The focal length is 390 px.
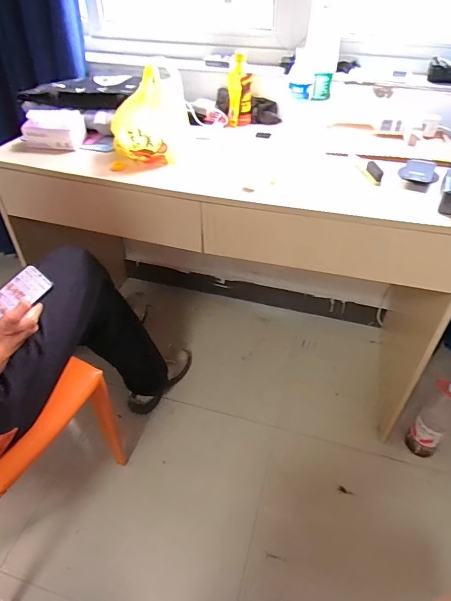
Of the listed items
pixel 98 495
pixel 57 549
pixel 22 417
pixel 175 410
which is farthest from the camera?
pixel 175 410

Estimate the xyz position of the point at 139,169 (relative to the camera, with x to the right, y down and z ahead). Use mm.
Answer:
(-221, -337, 1016)

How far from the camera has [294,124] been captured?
3.978 feet

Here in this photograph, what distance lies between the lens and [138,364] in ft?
4.188

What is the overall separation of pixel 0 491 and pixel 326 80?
1245 mm

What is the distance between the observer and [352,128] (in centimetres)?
120.3

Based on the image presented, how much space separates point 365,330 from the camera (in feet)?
5.274

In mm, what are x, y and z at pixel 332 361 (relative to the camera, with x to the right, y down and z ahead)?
(423, 241, 1564)

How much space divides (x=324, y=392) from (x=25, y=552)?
1.028 metres

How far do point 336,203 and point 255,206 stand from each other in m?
0.189

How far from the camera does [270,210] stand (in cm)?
92.2

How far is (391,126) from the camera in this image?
1113 mm

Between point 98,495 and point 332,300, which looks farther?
point 332,300

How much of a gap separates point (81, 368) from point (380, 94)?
3.647 feet

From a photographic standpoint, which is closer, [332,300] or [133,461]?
[133,461]

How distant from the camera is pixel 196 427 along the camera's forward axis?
127.8 centimetres

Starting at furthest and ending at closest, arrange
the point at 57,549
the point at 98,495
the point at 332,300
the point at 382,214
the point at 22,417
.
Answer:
the point at 332,300 > the point at 98,495 > the point at 57,549 > the point at 382,214 > the point at 22,417

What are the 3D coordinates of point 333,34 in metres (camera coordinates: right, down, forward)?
(0.291, -0.716, 1.062)

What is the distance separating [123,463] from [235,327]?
696 mm

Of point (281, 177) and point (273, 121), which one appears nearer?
point (281, 177)

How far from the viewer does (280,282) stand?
1727mm

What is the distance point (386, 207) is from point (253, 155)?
388 millimetres

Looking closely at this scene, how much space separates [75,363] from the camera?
35.39 inches
